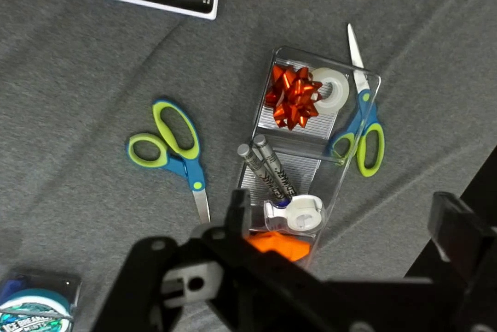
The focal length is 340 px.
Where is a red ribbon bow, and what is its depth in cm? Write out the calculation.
Location: (293, 96)
Endpoints: (287, 127), (300, 68)
Span in the image = √((300 − 287)² + (127 − 68)²) = 60 px
Real span ≈ 6.3 cm
Depth = focal length × real span ÷ span in the image = 340 × 6.3 ÷ 60 = 35.7 cm
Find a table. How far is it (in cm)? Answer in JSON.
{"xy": [123, 69], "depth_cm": 35.8}
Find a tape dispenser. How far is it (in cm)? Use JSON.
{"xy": [303, 207], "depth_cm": 42.6}
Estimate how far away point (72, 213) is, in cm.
41.1
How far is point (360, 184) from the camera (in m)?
0.51
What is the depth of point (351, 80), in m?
0.43
